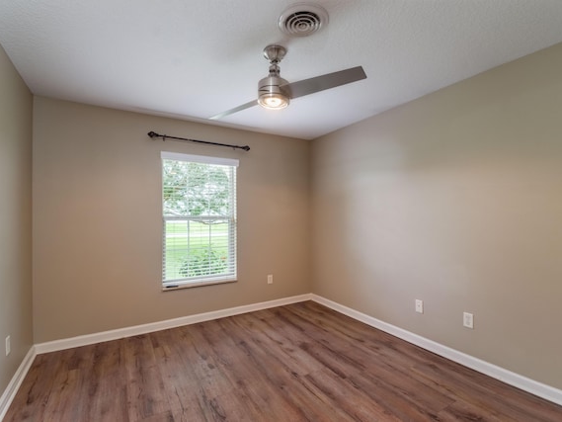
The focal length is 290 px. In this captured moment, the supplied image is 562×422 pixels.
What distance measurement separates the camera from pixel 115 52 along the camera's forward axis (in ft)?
6.74

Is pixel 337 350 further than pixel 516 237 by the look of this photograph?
Yes

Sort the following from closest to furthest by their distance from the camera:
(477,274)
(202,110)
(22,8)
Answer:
(22,8) → (477,274) → (202,110)

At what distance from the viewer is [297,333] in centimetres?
317

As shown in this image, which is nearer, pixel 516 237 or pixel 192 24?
pixel 192 24

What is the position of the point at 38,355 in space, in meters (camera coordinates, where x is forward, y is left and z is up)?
(2.69, 2.23, -1.33)

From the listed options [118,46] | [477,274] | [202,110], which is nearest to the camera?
[118,46]

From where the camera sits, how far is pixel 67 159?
113 inches

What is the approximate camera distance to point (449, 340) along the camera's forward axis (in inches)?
103

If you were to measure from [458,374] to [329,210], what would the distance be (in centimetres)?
228

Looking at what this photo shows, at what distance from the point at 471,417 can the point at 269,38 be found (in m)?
2.75

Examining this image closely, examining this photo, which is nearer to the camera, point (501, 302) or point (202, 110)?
point (501, 302)

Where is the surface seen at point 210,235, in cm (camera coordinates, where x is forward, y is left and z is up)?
(364, 88, -31)

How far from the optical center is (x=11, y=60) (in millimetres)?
2130

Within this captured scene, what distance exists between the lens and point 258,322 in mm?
3482

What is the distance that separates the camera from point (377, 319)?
3.30m

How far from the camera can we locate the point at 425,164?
283 centimetres

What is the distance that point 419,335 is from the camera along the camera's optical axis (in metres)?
2.86

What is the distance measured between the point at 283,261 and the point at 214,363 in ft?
6.03

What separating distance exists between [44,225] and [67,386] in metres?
1.45

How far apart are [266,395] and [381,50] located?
2.58 m

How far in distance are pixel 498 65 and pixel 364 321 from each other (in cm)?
279

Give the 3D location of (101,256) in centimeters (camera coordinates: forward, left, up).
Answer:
(300, 185, -47)
